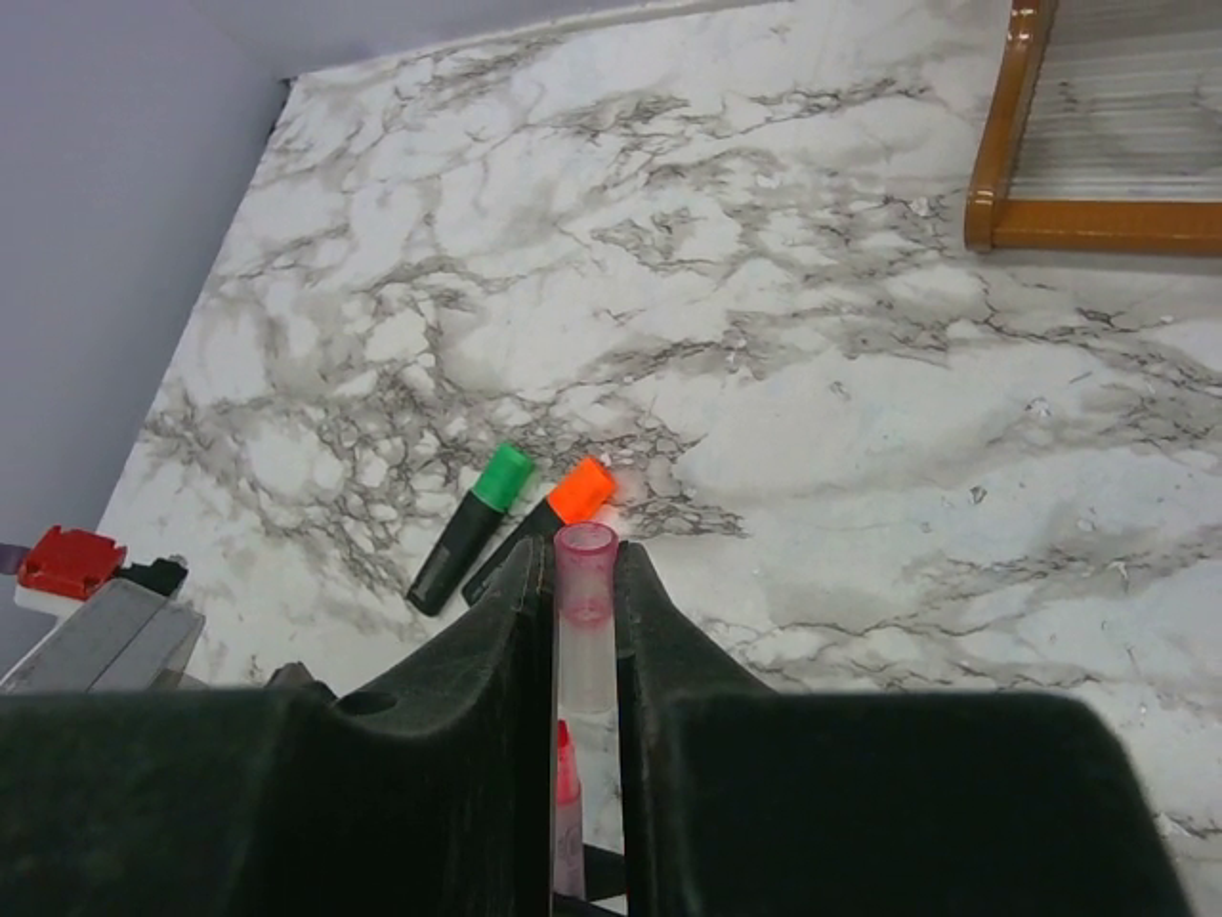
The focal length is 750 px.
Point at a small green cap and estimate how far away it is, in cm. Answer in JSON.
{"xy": [510, 467], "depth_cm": 42.1}
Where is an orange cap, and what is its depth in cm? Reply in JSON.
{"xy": [587, 488], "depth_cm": 39.3}
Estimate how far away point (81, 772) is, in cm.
3.2
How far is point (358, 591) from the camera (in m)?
0.465
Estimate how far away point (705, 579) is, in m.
0.364
